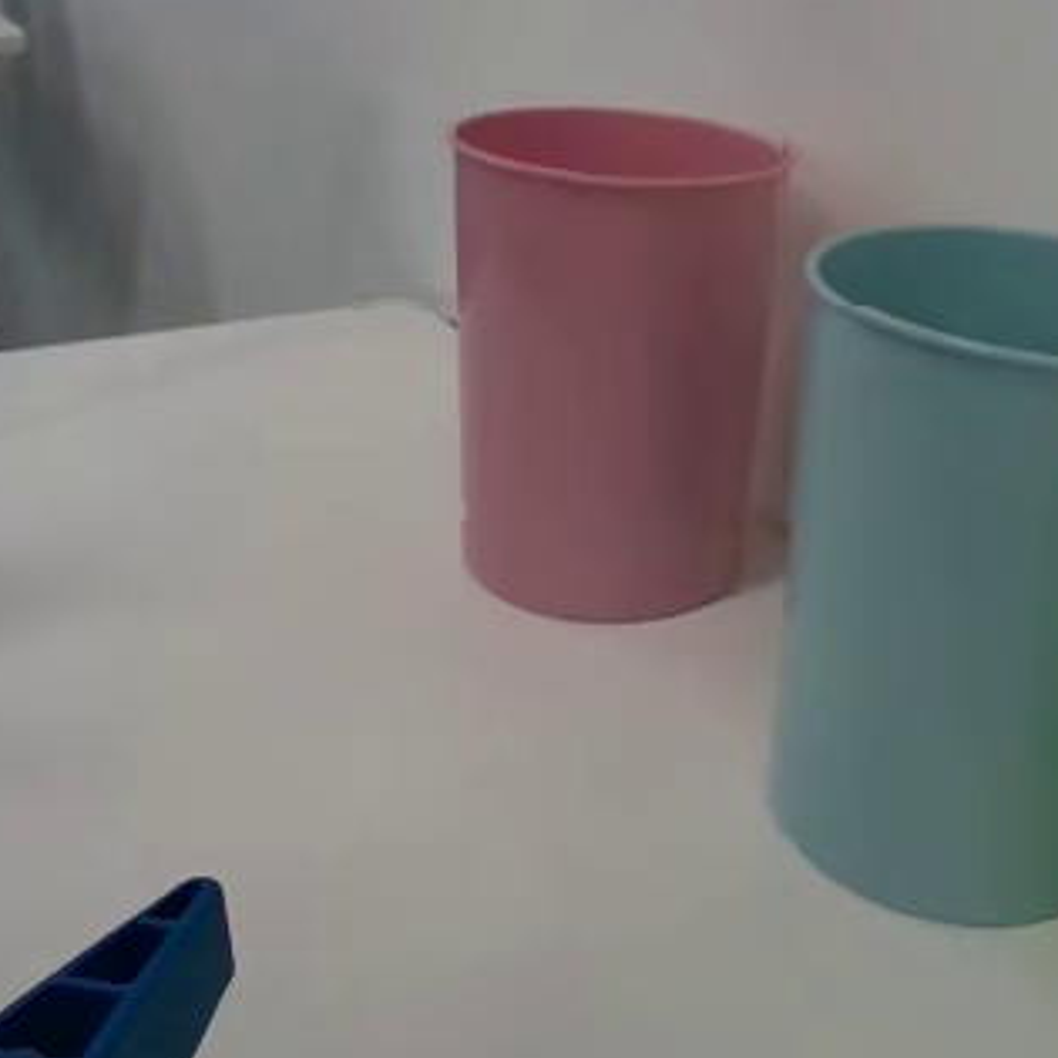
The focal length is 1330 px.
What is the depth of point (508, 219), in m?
0.579
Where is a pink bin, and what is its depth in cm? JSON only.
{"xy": [612, 314], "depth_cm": 58.5}
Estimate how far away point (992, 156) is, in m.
0.571
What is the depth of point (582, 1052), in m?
0.424
